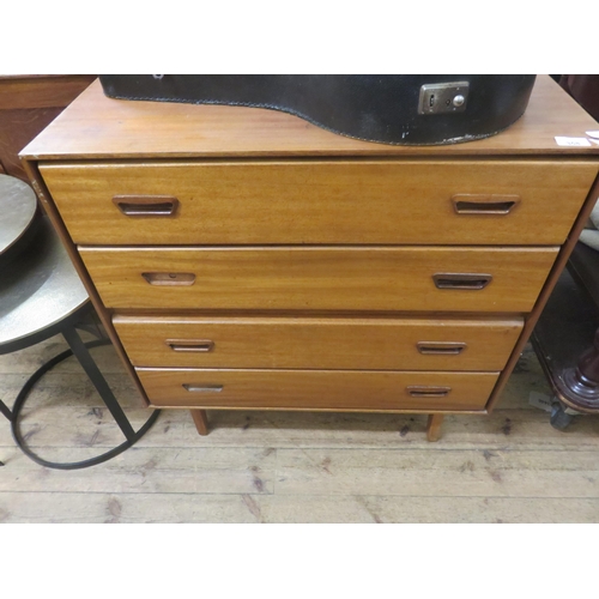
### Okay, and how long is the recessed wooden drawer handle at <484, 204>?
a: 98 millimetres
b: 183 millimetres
a

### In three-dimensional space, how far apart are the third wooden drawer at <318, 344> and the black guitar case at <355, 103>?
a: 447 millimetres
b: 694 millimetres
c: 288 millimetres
a

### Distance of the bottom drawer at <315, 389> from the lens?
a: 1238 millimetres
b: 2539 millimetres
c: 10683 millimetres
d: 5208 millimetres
a

